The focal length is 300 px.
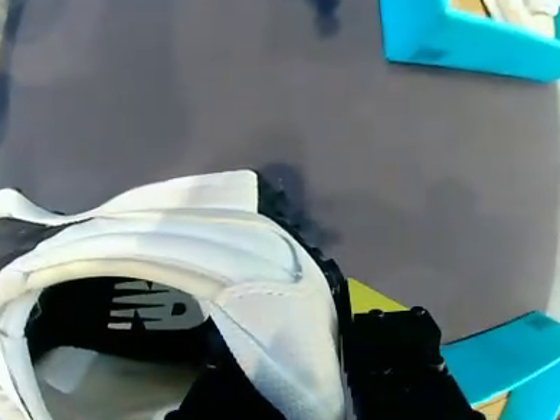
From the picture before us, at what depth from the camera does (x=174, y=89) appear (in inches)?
12.64

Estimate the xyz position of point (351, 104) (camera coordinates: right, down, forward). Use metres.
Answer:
(0.081, -0.121, 0.325)

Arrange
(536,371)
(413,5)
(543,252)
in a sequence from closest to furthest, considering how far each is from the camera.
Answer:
(413,5)
(536,371)
(543,252)

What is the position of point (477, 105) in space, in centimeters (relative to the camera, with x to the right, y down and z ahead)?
(26.1, -13.5, 32.4)

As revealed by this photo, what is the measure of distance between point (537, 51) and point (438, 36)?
0.432ft

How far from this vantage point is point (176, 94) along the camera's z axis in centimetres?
32.2

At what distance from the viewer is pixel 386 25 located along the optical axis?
0.968 ft

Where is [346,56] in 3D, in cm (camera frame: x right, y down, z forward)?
(7.4, -17.9, 31.6)

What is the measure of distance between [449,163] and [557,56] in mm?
202

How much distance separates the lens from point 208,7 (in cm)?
30.4

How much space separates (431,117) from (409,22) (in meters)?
0.130

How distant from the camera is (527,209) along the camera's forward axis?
13.81 inches

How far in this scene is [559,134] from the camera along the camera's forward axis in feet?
1.085

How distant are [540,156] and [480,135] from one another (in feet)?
0.452

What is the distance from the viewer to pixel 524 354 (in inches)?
11.45

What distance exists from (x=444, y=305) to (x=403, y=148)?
0.233 meters

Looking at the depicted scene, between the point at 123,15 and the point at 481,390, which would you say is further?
the point at 123,15

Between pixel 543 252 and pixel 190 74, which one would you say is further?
pixel 543 252

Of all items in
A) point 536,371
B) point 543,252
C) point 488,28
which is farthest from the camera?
point 543,252

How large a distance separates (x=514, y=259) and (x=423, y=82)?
0.309 m

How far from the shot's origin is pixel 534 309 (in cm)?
38.3

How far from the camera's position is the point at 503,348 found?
12.78 inches

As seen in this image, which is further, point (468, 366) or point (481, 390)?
point (468, 366)
